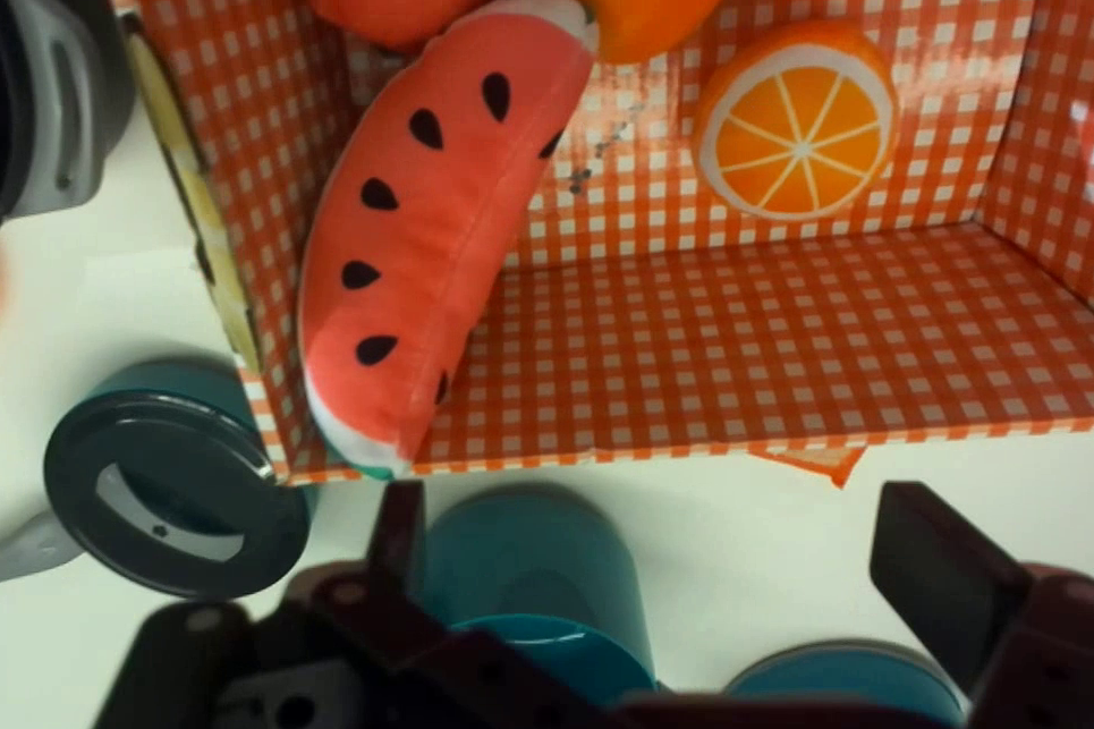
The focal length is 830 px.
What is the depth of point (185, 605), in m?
0.109
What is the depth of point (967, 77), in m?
0.256
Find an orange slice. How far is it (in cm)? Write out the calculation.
Location: (797, 127)
Edge pixels: (704, 121), (896, 121)
Apparent size = 896 - 704 = 192 px
Actual size ≈ 5.2 cm
Distance = focal length · actual size / apparent size = 830 · 5.2 / 192 = 22.5 cm
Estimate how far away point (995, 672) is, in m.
0.092
